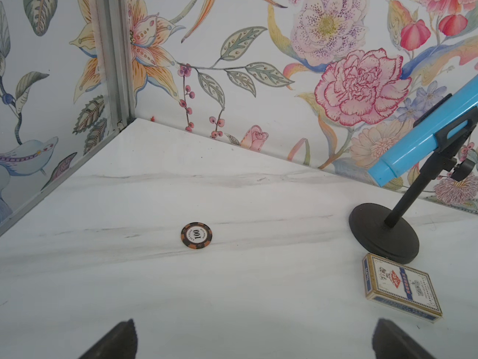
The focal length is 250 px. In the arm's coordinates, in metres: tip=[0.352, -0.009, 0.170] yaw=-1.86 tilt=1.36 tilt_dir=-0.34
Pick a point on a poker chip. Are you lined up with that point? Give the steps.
Poker chip: pixel (196, 234)
Where the gripper would land if lowered straight down: below the picture
Offset right in the picture ~ -0.042 m
Offset up in the picture ~ 0.182 m
Picture right, in the arm's axes = (cos(yaw), sin(yaw)) = (cos(-1.86), sin(-1.86)) = (-0.285, -0.958)
Picture up, in the arm's axes = (-sin(yaw), cos(yaw)) = (0.958, -0.285)
Move = offset right * picture right + offset up * picture up = -0.042 * (-0.285, -0.958) + 0.182 * (0.958, -0.285) = (0.186, -0.012) m
Target = tip + move = (0.352, -0.009) + (0.186, -0.012) = (0.538, -0.021) m
Length of the move = sqrt(0.186**2 + (-0.012)**2) = 0.186 m
Lined up (within 0.02 m)? 0.186 >= 0.02, so no
